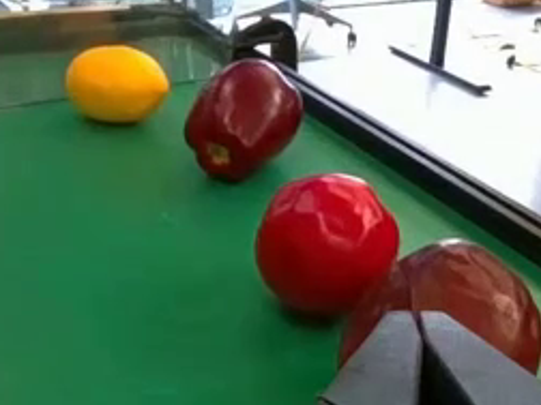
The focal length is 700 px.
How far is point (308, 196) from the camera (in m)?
0.323
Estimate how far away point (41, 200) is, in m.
0.426
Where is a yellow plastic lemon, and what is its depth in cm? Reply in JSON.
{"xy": [117, 78], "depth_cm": 50.6}
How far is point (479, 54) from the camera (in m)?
3.889
